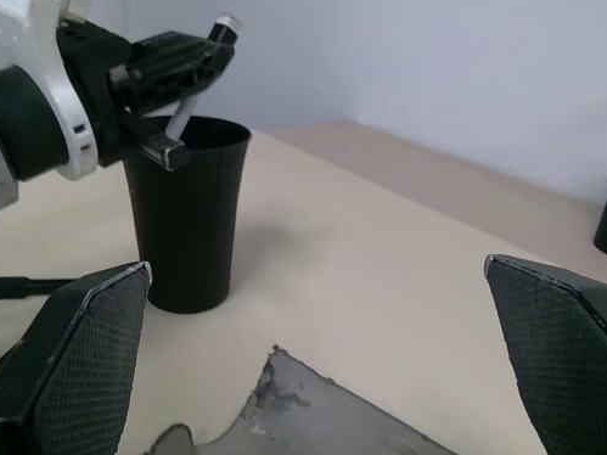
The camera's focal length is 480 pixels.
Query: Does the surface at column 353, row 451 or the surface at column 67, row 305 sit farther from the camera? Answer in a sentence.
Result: Of the surface at column 353, row 451 and the surface at column 67, row 305, the one sitting further away is the surface at column 353, row 451.
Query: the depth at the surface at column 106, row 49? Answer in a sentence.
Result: The camera is separated from the surface at column 106, row 49 by 220 mm.
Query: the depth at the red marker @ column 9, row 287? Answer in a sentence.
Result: As far as I can tell, the red marker @ column 9, row 287 is 308 mm from the camera.
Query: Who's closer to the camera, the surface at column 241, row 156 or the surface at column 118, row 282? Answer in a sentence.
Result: When the surface at column 241, row 156 and the surface at column 118, row 282 are compared by distance to the camera, the closer is the surface at column 118, row 282.
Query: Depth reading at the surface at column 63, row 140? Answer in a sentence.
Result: The surface at column 63, row 140 lies at roughly 208 mm from the camera.
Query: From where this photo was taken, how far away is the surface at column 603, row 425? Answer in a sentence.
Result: The distance between the camera and the surface at column 603, row 425 comes out to 68 mm.
